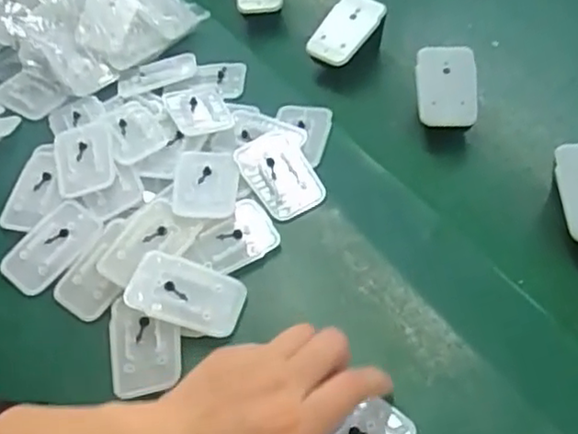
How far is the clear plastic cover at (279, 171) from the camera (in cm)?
47.3
